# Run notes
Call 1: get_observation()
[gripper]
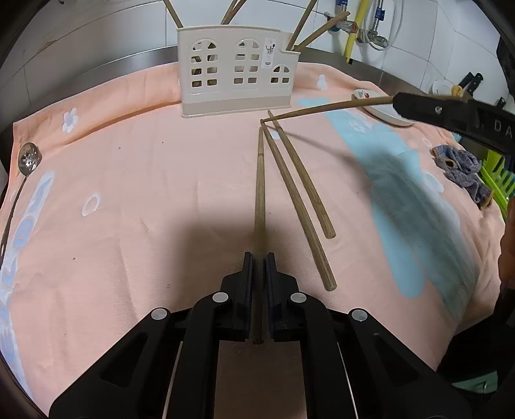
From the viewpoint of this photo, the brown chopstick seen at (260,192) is 0.172 m away.
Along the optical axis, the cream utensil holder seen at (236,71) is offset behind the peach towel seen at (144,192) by 0.076 m.
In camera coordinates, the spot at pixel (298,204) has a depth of 0.165 m.
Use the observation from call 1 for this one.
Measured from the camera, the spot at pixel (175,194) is 0.163 m away.
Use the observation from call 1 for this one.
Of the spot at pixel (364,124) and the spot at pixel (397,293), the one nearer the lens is the spot at pixel (397,293).
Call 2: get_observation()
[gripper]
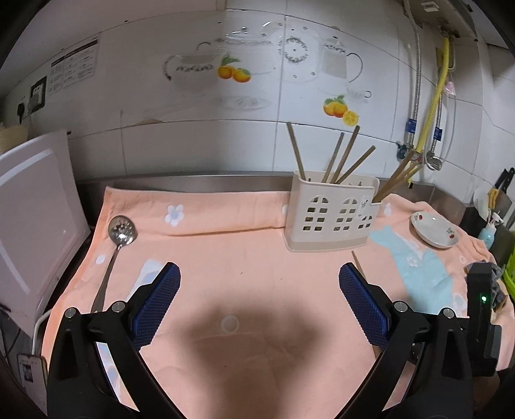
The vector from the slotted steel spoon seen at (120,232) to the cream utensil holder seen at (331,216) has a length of 0.412 m.
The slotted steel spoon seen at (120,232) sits 0.329 m from the camera.
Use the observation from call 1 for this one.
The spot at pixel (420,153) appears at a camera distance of 0.283 m.
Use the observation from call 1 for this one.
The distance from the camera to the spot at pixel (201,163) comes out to 0.194 m.
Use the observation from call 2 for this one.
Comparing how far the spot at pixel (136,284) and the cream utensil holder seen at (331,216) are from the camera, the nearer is the spot at pixel (136,284).
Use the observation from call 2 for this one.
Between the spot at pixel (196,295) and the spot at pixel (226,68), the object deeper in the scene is the spot at pixel (226,68).
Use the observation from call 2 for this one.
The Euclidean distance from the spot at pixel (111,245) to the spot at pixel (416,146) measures 0.848 m.
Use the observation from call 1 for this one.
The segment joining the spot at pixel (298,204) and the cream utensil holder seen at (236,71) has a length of 0.219 m.
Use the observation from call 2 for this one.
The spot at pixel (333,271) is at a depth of 0.326 m.
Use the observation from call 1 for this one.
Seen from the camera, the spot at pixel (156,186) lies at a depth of 0.167 m.
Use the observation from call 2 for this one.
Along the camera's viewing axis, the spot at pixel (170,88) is 0.303 m out.
